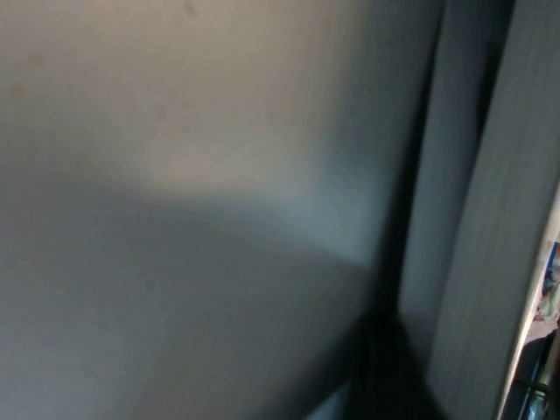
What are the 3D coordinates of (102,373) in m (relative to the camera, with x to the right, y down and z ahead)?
(-0.022, 0.020, 0.067)

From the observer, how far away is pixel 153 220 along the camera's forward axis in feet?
0.224

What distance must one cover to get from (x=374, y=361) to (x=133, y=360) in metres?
0.040

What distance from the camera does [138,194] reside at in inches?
2.58

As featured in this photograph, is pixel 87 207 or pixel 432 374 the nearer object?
pixel 87 207

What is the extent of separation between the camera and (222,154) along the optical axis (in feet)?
0.247

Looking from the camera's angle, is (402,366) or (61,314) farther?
(402,366)

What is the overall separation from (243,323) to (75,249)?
3.6 cm

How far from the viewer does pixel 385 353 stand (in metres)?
0.091

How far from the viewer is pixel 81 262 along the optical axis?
0.202ft

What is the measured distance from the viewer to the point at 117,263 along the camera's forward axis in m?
0.065

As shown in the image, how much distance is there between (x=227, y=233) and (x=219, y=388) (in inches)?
1.05

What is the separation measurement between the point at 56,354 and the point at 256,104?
43mm

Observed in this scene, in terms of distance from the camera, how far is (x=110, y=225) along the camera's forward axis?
0.063 metres

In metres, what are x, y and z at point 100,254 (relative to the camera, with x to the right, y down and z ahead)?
(-0.021, 0.004, 0.063)

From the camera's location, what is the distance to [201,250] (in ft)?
0.250

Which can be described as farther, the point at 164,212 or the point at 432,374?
the point at 432,374

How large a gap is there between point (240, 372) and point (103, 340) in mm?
31

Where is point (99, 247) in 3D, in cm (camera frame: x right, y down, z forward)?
(-2.1, 0.4, 6.3)

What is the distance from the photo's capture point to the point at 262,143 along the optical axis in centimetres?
8.2
